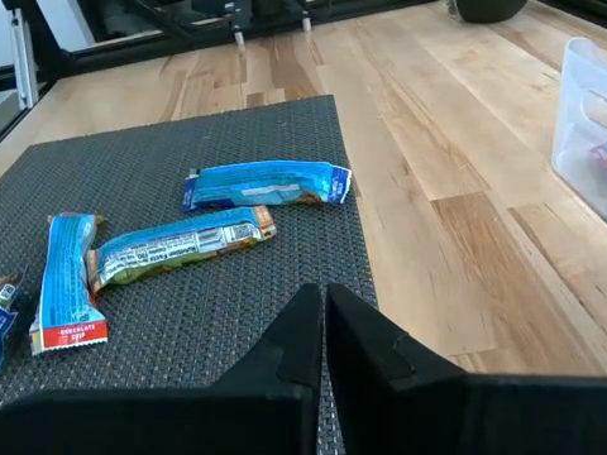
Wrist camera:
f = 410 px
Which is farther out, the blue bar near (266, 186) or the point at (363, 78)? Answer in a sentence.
As for the blue bar near (266, 186) and the point at (363, 78), the farther away is the point at (363, 78).
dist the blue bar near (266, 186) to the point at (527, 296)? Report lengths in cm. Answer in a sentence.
The direct distance between the blue bar near (266, 186) and the point at (527, 296) works out to 17.4 cm.
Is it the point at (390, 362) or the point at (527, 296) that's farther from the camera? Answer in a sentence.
Of the point at (390, 362) and the point at (527, 296), the one with the larger depth is the point at (527, 296).
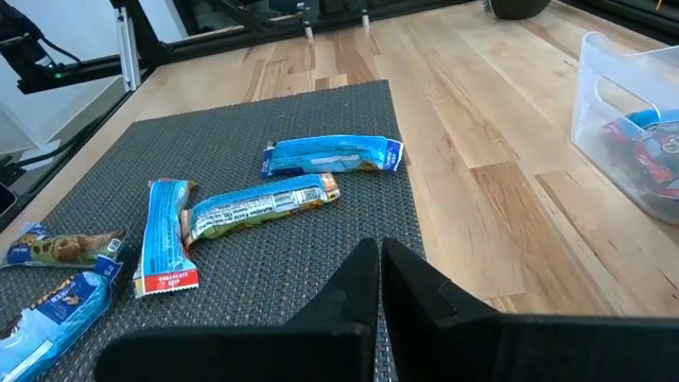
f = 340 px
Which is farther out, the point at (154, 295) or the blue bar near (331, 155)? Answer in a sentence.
As for the point at (154, 295) and the blue bar near (331, 155), the farther away is the blue bar near (331, 155).
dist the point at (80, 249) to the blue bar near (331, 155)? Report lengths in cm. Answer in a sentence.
The direct distance between the point at (80, 249) and the blue bar near (331, 155) works out to 21.1 cm.
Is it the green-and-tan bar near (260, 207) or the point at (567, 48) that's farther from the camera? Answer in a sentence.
Of the green-and-tan bar near (260, 207) and the point at (567, 48), the one with the larger depth is the point at (567, 48).
